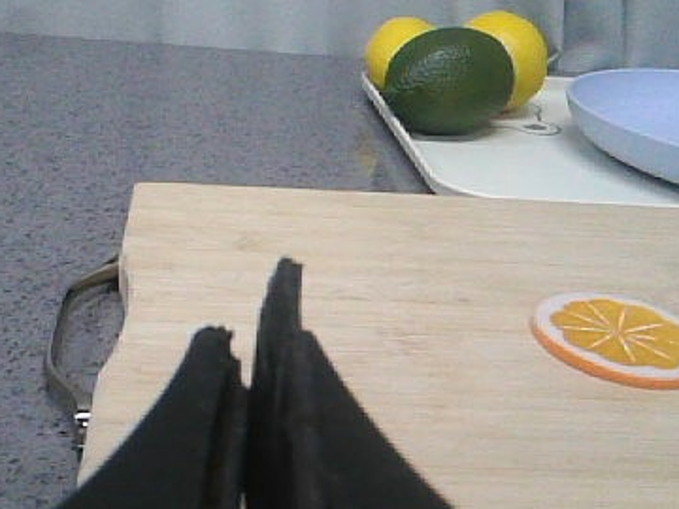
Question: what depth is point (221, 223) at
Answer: The camera is separated from point (221, 223) by 15.0 inches.

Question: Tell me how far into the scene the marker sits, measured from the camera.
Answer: I can't spot any marker.

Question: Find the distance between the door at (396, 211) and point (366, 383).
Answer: I can't find the door in this picture.

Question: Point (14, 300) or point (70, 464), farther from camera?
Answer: Of point (14, 300) and point (70, 464), the camera is farther from point (14, 300).

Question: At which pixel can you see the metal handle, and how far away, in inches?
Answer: (78, 338), 12.4 inches

